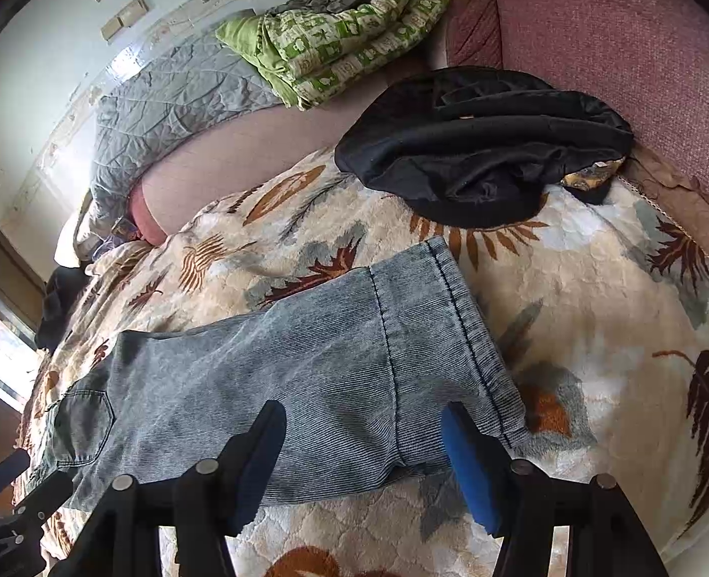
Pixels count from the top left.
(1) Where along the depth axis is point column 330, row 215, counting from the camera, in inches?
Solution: 14.8 in from the camera.
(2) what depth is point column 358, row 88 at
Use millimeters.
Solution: Point column 358, row 88 sits about 528 mm away.
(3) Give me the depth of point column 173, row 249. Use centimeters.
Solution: 54.7 cm, roughly.
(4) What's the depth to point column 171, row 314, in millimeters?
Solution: Close to 383 mm.
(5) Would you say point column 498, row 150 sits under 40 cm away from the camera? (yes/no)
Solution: Yes
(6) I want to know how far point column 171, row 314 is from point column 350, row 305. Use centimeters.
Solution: Roughly 29.7 cm in a straight line.
